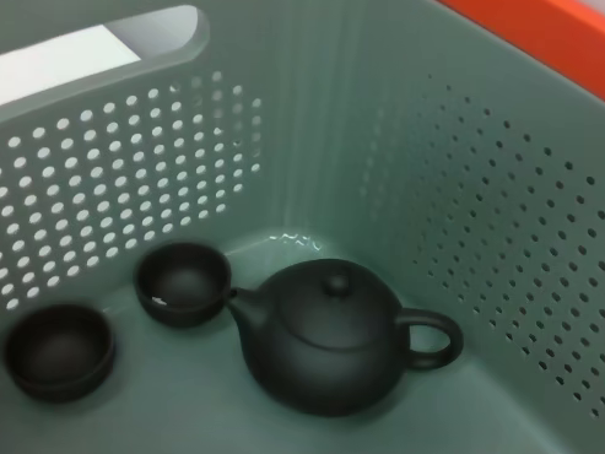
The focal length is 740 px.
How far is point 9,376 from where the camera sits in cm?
35.6

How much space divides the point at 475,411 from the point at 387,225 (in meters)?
0.10

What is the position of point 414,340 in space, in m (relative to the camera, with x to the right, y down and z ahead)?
(0.059, 0.060, 0.389)

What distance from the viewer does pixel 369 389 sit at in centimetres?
34.2

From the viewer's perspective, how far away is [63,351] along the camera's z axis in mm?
356

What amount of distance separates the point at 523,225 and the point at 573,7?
3.65 inches

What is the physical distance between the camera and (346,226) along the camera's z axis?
0.41m

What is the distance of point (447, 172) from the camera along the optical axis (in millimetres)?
334

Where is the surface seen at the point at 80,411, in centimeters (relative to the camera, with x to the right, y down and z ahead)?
(-10.2, 8.5, 34.8)

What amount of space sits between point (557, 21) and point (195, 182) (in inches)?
7.29

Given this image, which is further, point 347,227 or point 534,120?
point 347,227

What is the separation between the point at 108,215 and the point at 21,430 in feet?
0.34

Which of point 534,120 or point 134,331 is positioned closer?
point 534,120

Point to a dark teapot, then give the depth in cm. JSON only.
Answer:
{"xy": [323, 338], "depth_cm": 34.0}

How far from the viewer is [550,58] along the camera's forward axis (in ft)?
0.89

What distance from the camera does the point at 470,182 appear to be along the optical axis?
326mm

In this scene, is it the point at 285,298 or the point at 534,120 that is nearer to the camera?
the point at 534,120

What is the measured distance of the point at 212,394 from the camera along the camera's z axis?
36.0 centimetres
